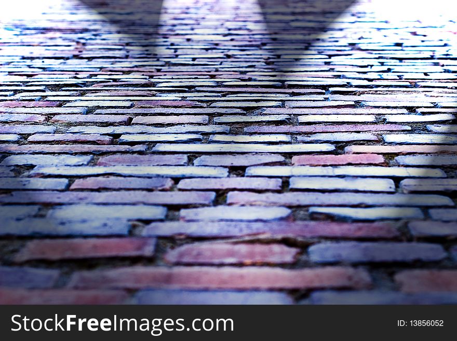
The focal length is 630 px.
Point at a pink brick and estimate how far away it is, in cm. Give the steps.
Location: (220, 278)
Edge pixels: (70, 278), (370, 278)
Size in the image = 370 - 70 = 300 px
Real size ≈ 21.5 cm
Depth = focal length * real size / size in the image = 630 * 21.5 / 300 = 45.1 cm
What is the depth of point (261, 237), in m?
0.487
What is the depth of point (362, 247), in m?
0.477
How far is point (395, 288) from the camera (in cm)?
44.4
